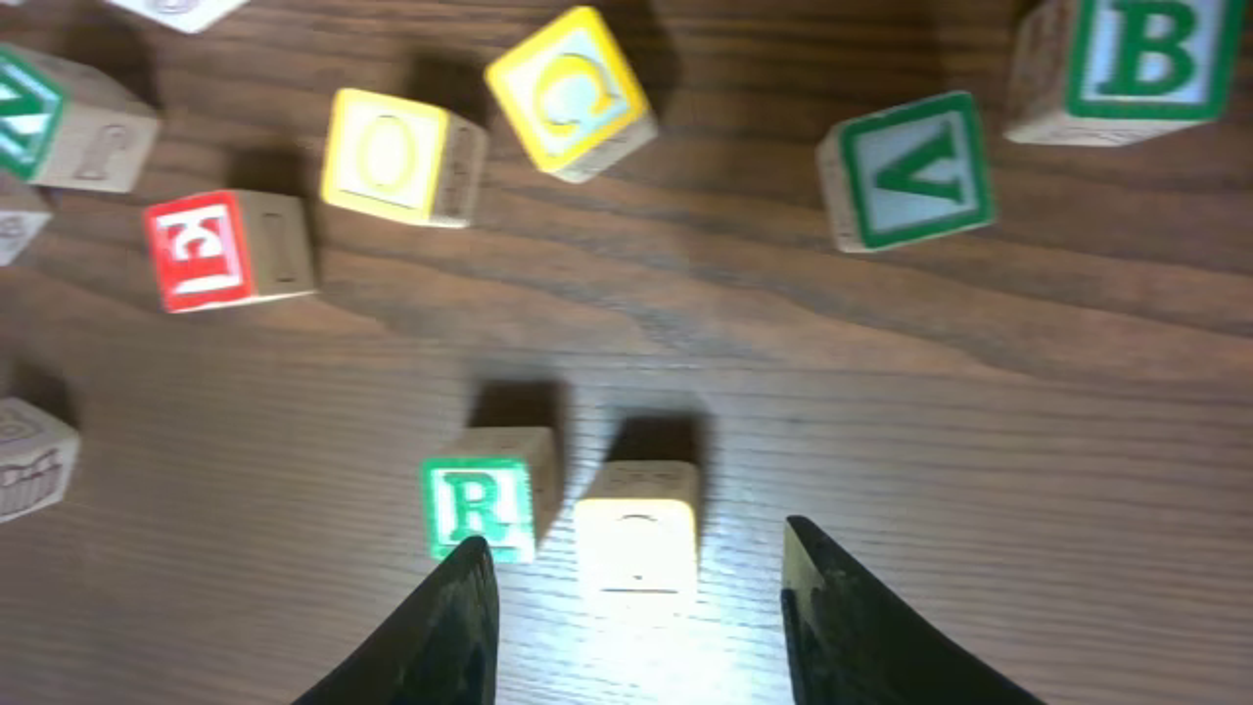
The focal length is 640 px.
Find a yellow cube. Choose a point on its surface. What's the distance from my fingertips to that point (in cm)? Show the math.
Where the fingertips would meet: at (618, 582), depth: about 9.5 cm
Yellow cube: at (562, 81), depth: about 15.1 cm
Forward = object depth - fingertip depth = 15.1 - 9.5 = 5.6 cm
Right of the fingertips: about -1.3 cm
Down from the fingertips: about -9.9 cm
Total distance = sqrt(forward^2 + right^2 + down^2) = sqrt(5.6^2 + (-1.3)^2 + (-9.9)^2) = 11.4 cm
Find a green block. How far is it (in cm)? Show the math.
Location: (903, 163)
Edges: (891, 110), (921, 240)
Span in pixels = sqrt((921 - 891)^2 + (240 - 110)^2) = 133 px
Real span: about 3.0 cm
Depth = focal length * real span / span in pixels = 640 * 3.0 / 133 = 14.4 cm
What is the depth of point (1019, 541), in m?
0.178
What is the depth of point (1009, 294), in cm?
16.9
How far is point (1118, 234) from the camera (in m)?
0.163
